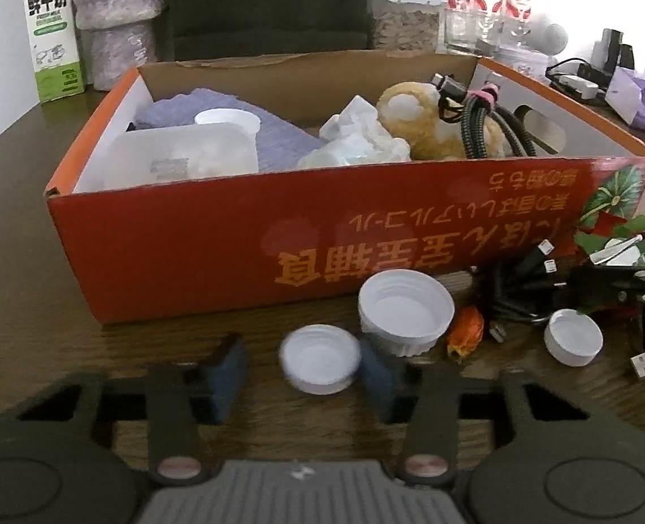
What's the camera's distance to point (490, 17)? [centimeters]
approximately 54.9 centimeters
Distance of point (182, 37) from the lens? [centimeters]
approximately 46.7 centimeters
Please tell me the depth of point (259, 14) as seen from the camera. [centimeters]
approximately 46.5 centimeters
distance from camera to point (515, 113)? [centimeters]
approximately 32.7 centimeters
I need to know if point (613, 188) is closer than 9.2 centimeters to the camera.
no
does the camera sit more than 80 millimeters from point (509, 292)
yes
